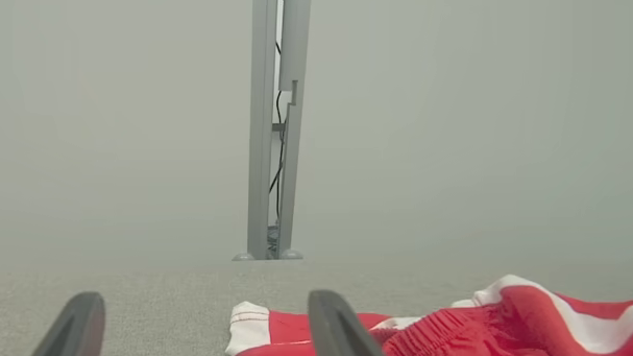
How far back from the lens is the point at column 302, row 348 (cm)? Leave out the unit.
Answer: 30.4
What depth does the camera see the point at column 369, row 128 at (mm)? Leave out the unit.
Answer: 796
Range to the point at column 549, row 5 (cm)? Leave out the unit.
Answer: 79.1
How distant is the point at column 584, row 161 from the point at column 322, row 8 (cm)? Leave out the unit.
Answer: 45.7
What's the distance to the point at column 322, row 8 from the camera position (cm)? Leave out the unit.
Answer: 73.9
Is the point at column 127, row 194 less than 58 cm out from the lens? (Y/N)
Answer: N.
